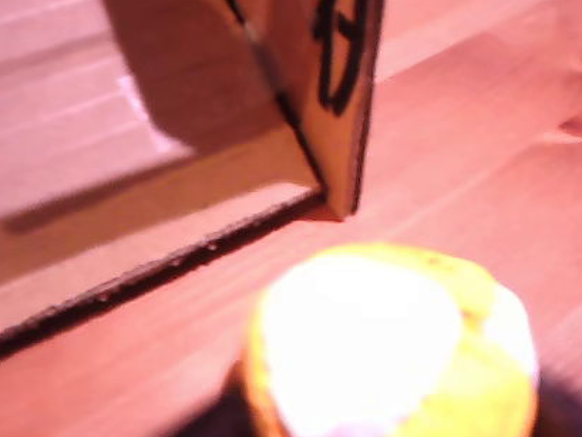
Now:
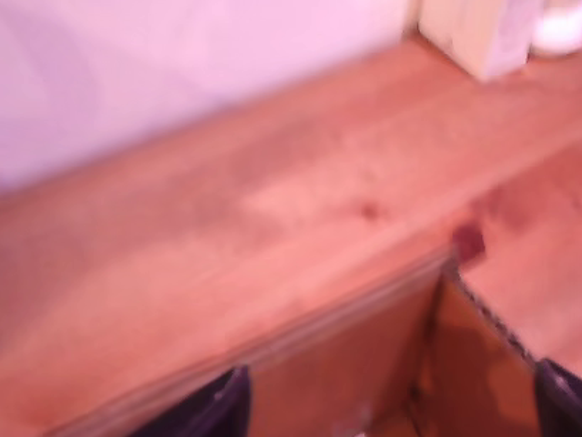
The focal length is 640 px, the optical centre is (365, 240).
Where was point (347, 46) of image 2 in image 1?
out of view
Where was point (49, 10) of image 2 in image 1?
out of view
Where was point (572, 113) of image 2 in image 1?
out of view
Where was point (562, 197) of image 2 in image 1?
out of view
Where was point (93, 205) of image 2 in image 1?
out of view
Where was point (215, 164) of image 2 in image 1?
out of view
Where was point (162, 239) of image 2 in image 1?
out of view
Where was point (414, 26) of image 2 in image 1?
out of view
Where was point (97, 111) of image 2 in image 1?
out of view
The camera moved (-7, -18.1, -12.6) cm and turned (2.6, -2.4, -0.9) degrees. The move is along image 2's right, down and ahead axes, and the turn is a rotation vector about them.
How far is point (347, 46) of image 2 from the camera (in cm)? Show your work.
In image 1: out of view, so can't triangulate
Depth ≈ 55.5 cm
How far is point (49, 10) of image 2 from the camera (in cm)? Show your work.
In image 1: out of view, so can't triangulate
Depth ≈ 38.4 cm
